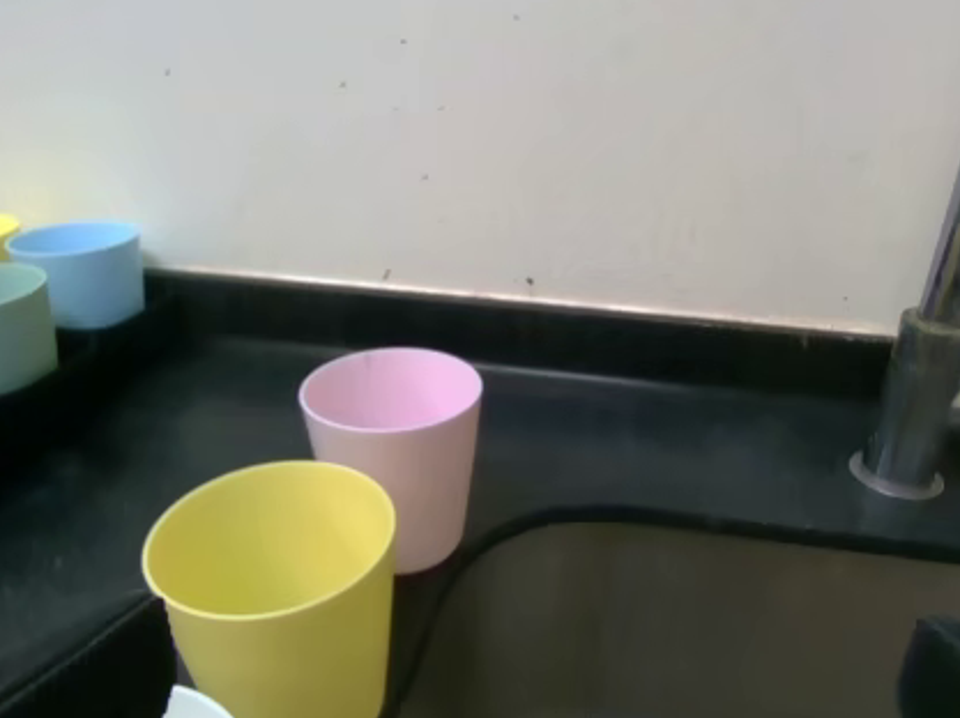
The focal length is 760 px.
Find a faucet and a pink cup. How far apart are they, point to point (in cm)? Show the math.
Faucet: pixel (940, 394), depth ≈ 37.5 cm
Pink cup: pixel (392, 399), depth ≈ 36.2 cm
Offset across the image ≈ 27.1 cm
Depth offset = 37.5 - 36.2 = 1.3 cm
Straight-line distance = √(offset across the image² + depth offset²) = √(27.1² + 1.3²) = 27.1 cm
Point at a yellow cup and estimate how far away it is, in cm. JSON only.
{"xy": [268, 560], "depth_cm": 27.1}
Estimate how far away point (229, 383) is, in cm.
49.2
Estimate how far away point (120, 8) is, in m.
0.460
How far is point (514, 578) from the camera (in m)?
0.367
